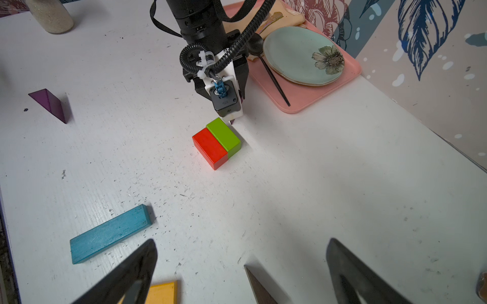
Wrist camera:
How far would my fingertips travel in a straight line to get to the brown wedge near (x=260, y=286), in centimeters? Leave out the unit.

15.0

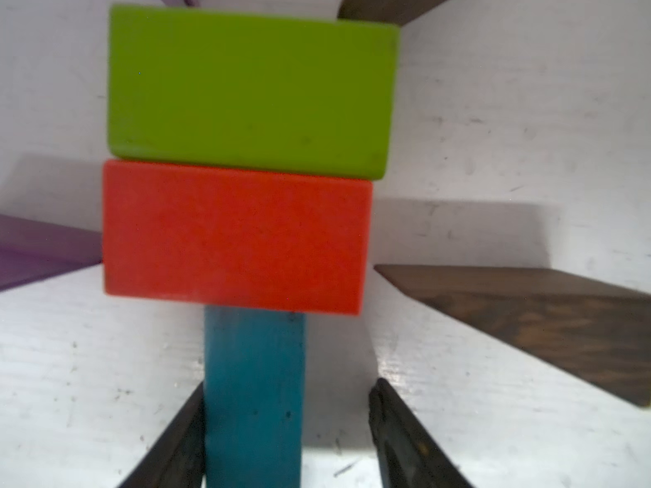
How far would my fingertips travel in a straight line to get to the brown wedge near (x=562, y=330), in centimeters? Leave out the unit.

7.4

